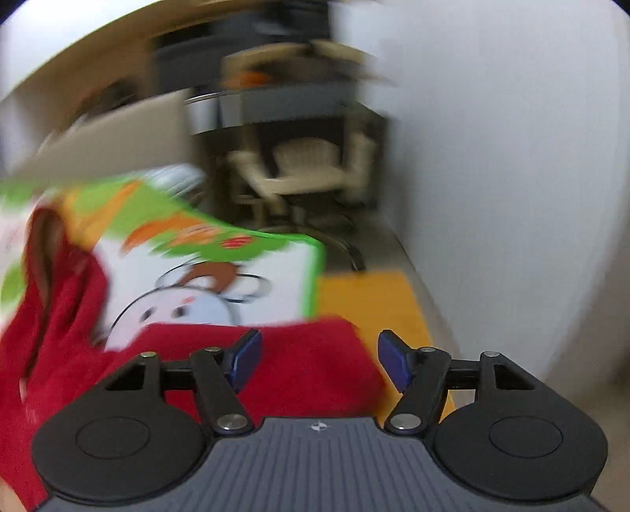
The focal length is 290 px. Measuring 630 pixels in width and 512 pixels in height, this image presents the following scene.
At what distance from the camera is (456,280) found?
2.856 feet

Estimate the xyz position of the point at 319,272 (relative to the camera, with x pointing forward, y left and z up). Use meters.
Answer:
(0.374, 0.001, -0.007)

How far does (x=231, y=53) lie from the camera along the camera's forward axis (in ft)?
4.068

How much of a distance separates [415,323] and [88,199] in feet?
2.648

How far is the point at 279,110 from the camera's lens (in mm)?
844

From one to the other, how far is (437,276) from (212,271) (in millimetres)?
854

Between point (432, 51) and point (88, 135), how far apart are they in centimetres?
158.2

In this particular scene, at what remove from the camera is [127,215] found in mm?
594

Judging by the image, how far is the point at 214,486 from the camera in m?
0.035

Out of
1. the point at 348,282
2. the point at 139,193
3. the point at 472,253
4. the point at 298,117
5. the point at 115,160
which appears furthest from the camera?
the point at 115,160

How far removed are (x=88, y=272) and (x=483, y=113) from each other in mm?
857

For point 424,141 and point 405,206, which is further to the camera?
point 405,206

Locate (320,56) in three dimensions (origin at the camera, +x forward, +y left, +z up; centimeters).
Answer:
(69.4, -0.2, 60.9)

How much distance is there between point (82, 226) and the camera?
0.540m

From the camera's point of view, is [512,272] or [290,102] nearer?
[512,272]

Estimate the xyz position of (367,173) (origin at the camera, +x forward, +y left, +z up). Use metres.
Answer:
(1.010, -0.170, 0.336)

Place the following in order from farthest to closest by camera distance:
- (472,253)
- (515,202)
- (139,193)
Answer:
(472,253), (139,193), (515,202)

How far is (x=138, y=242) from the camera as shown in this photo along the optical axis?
21.38 inches

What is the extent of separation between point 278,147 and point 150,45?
4.449ft

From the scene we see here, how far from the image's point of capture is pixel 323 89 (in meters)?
0.844

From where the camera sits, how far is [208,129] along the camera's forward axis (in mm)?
1177

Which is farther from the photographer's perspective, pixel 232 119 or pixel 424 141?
pixel 424 141

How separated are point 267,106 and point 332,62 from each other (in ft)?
0.821
